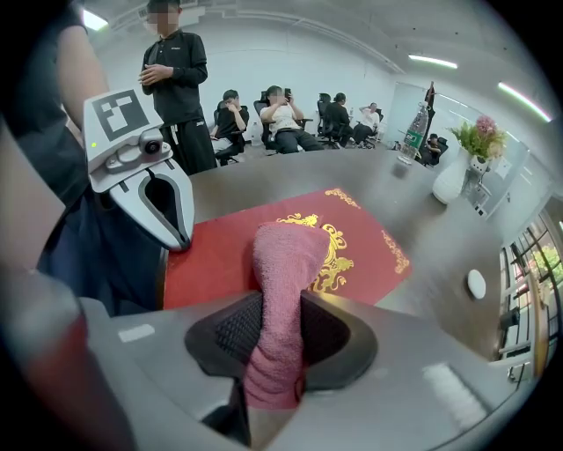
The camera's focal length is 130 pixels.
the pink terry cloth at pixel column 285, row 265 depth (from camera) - 10.4 centimeters
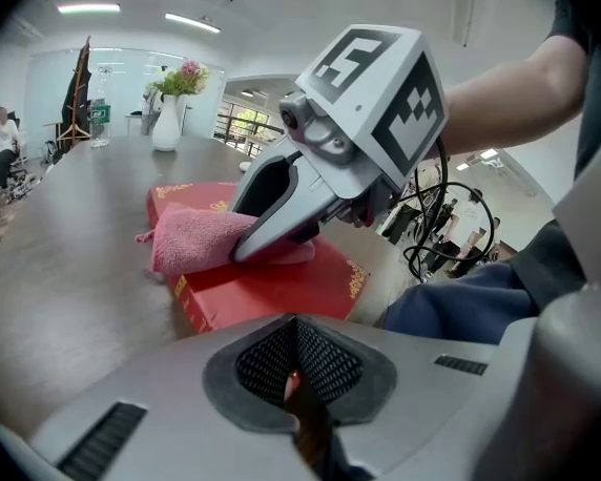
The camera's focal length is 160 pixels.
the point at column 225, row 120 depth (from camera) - 382.5 centimeters
